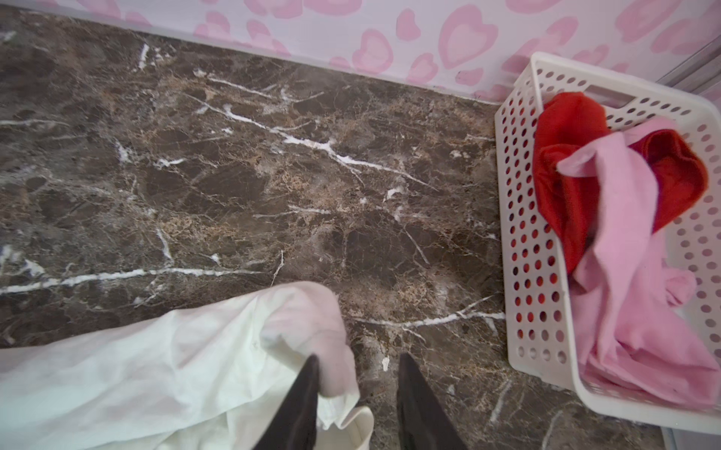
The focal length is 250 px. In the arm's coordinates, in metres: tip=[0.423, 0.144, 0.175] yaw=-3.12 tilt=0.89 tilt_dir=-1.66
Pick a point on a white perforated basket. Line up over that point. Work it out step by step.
White perforated basket: at (542, 342)
Going straight down, the gripper lands at: (354, 366)
Error right in the picture ≈ 0.175 m
Error up in the picture ≈ 0.010 m
Picture right, in the arm's axes = (cos(yaw), sin(yaw)) = (cos(-3.12), sin(-3.12)) = (-1.000, -0.022)
Picture up, in the arm's axes = (-sin(yaw), cos(yaw)) = (0.022, -1.000)
Move = error right × picture right + error up × picture up = 0.175 × (-1.000, -0.022) + 0.010 × (0.022, -1.000) = (-0.175, -0.014) m
Target = tip + move = (0.423, 0.144) + (-0.175, -0.014) = (0.248, 0.130) m
Length of the move = √((-0.175)² + (-0.014)²) = 0.176 m
Lined up before the move (within 0.02 m)? 0.176 ≥ 0.02, so no
